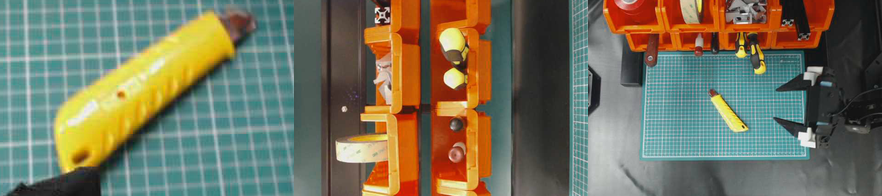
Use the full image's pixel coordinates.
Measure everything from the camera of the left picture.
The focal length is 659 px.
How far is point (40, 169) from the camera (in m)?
0.34
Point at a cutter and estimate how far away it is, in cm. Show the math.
Location: (142, 89)
Endpoints: (129, 60), (167, 106)
Size in pixels = √((167 − 129)² + (106 − 60)²) = 60 px
Real size ≈ 3.1 cm
Depth = focal length × real size / size in pixels = 659 × 3.1 / 60 = 34.0 cm
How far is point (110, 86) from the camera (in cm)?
33.4
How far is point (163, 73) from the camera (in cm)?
34.1
